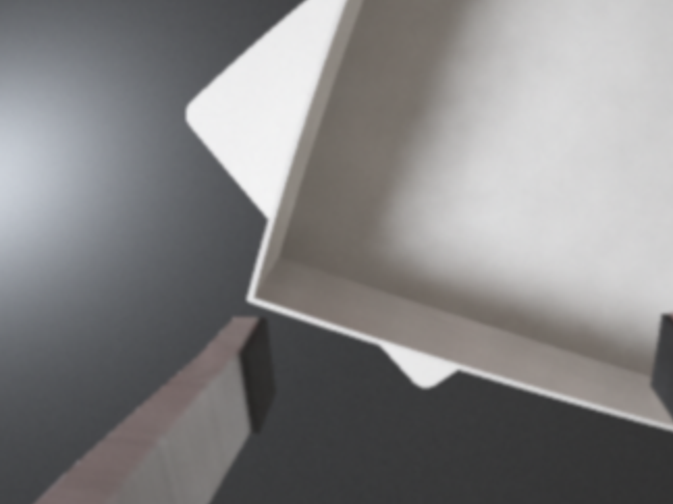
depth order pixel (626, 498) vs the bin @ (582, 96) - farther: pixel (626, 498)
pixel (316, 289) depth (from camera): 35.8 centimetres
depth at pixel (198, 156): 37.5 centimetres
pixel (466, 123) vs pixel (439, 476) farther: pixel (439, 476)
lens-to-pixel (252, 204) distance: 38.1 centimetres
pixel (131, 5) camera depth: 34.9 centimetres
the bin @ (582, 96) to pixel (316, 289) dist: 19.4 centimetres
